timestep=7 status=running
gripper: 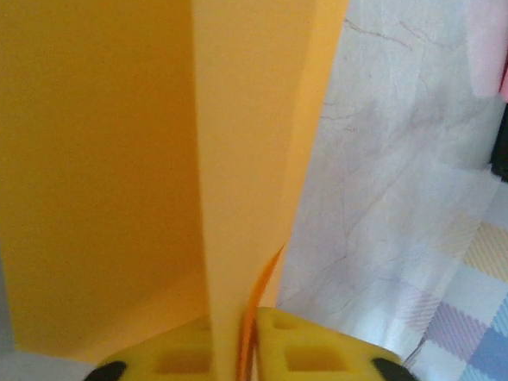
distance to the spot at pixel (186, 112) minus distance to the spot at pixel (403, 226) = -0.177 m
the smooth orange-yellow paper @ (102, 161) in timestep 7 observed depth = 0.069 m
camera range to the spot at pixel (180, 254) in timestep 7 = 0.092 m
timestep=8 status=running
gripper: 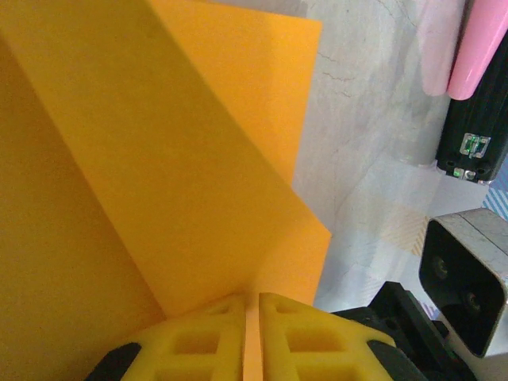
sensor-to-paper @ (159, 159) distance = 0.060 m
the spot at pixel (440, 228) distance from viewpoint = 0.130 m
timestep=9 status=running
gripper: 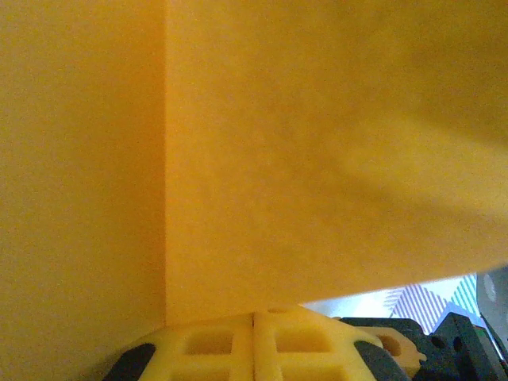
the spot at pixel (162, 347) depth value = 0.061 m
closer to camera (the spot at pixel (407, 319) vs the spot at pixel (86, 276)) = the spot at pixel (86, 276)
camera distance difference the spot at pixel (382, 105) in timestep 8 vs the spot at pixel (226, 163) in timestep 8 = 0.092 m
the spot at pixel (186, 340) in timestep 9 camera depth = 0.066 m
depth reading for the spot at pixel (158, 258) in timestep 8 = 0.067 m
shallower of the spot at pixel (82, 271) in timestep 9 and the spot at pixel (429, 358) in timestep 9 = the spot at pixel (82, 271) in timestep 9
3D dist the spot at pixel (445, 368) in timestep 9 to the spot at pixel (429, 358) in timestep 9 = 0.006 m
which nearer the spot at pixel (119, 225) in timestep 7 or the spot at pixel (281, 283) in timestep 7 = the spot at pixel (119, 225) in timestep 7
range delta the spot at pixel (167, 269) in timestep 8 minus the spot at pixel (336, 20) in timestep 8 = -0.030 m
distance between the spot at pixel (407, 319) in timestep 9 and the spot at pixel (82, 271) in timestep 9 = 0.156 m
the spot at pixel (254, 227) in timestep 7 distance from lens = 0.116 m
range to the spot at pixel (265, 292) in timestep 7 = 0.144 m
